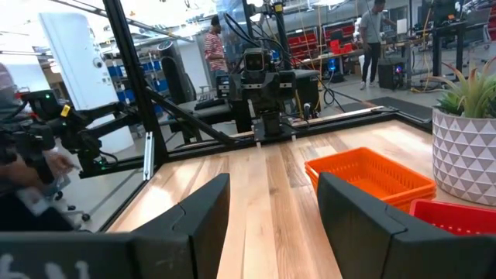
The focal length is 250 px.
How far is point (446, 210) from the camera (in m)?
0.273
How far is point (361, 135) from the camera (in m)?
0.664
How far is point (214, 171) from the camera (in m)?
0.636
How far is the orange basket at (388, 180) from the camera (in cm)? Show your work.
Physical size ≈ 18.4 cm
Opposite edges: (305, 162), (435, 190)
Size in the image = sqrt((435 - 305)^2 + (190 - 162)^2) = 133 px
Depth = focal length * physical size / size in the image = 250 * 18.4 / 133 = 34.6 cm
